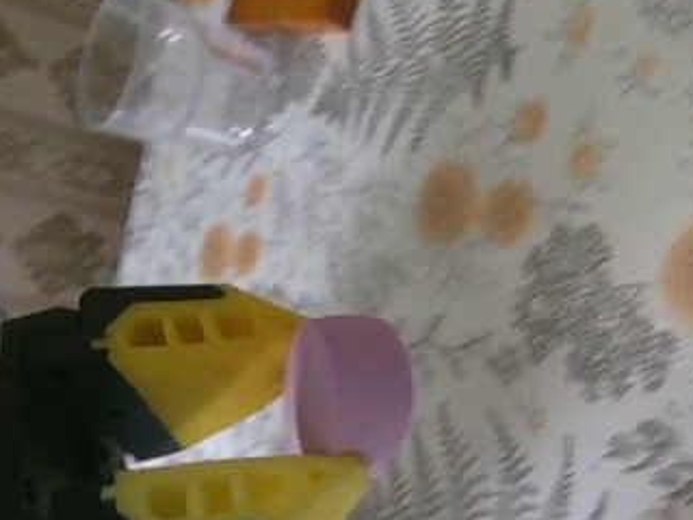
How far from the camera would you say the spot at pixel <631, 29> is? around 32.7 cm
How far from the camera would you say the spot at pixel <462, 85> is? around 40.2 cm
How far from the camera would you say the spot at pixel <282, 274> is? around 49.8 cm
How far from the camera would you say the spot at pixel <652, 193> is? around 30.3 cm
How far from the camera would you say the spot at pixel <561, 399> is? around 31.9 cm
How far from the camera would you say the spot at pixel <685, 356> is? around 27.8 cm
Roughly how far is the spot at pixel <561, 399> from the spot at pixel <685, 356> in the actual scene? around 5.7 cm
